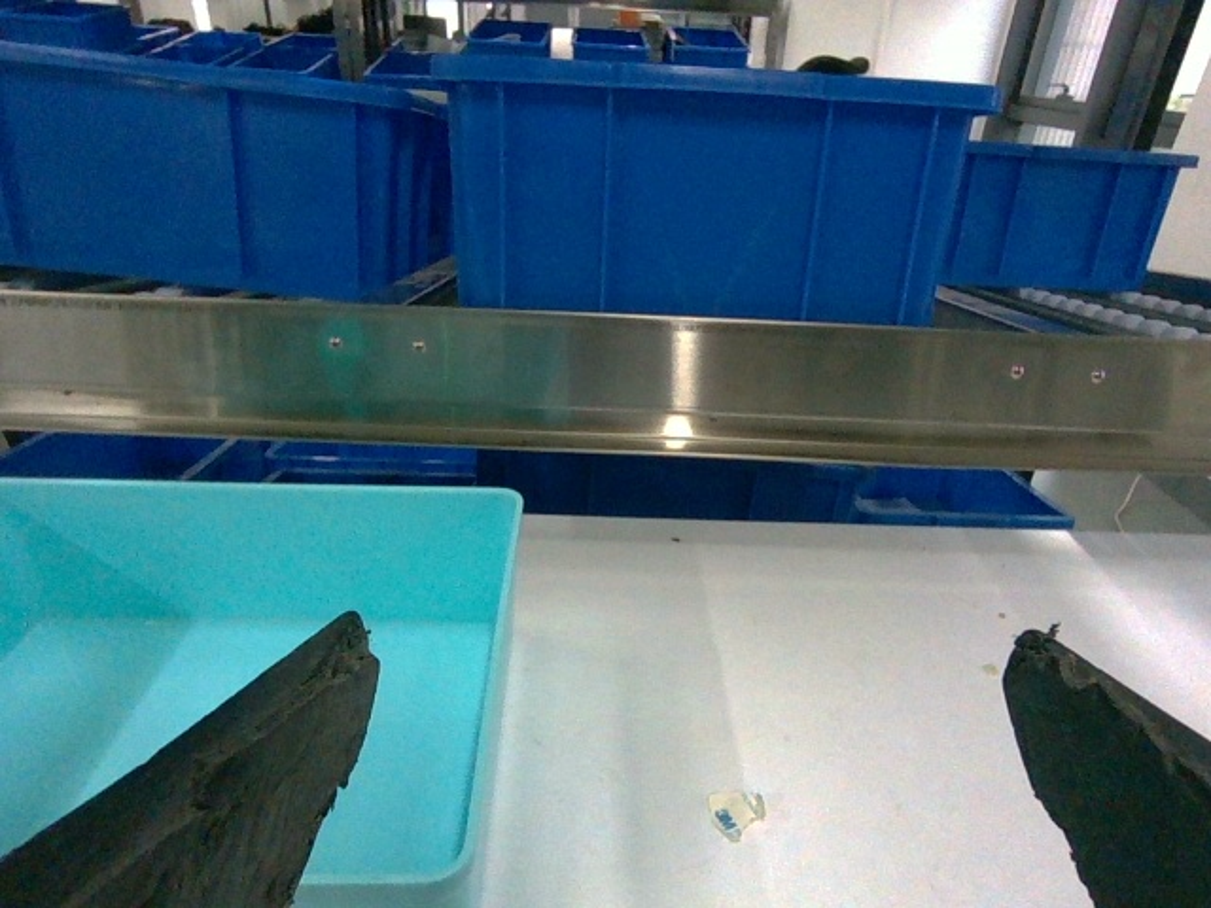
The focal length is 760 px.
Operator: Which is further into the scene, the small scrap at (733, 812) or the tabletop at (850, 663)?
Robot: tabletop
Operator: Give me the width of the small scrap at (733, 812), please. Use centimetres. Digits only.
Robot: 2.7
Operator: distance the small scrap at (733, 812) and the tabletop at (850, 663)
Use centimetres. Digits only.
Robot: 14.5
